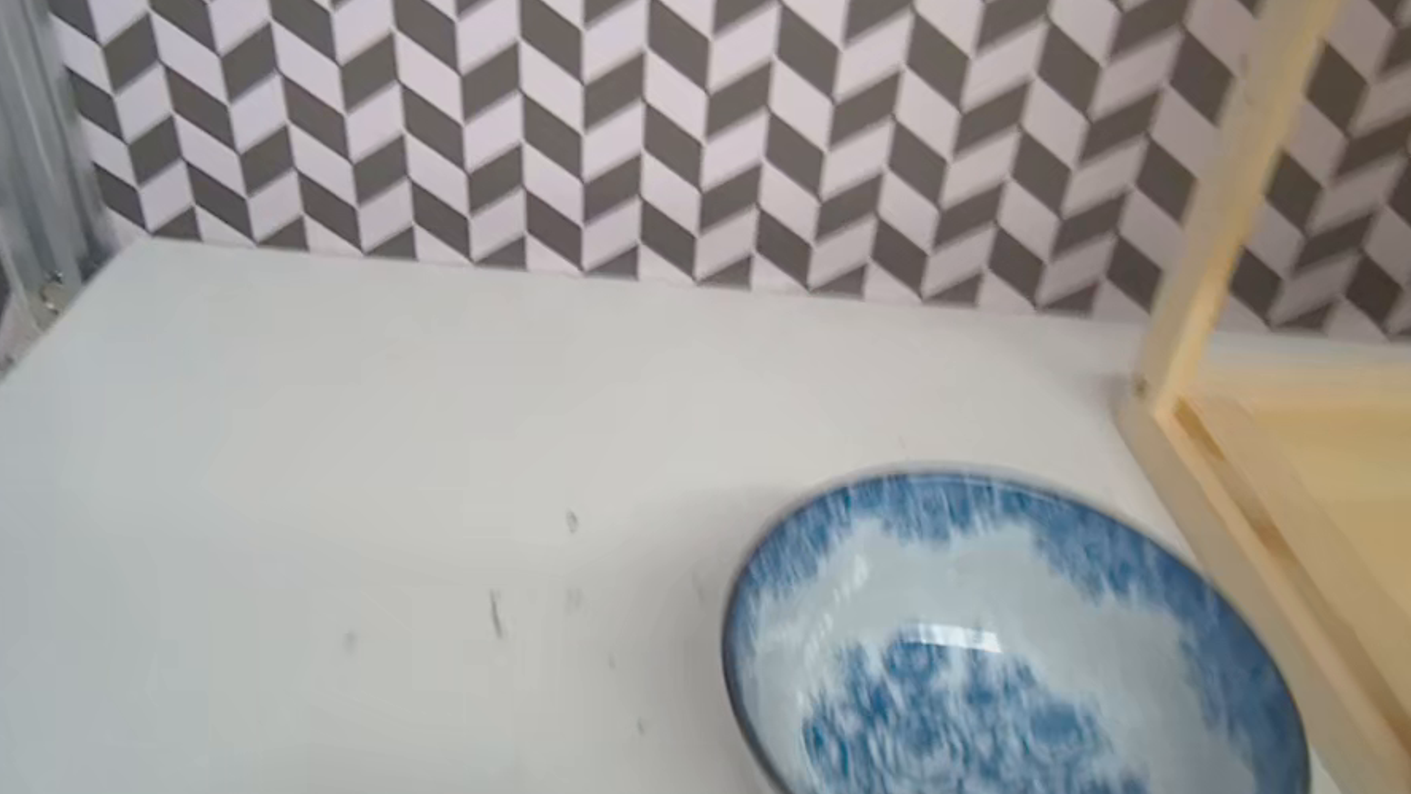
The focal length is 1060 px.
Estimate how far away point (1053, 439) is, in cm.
37.5
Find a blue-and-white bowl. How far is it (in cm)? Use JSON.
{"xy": [1017, 715], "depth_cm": 26.5}
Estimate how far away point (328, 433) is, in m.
0.374
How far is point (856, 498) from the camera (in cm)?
26.8
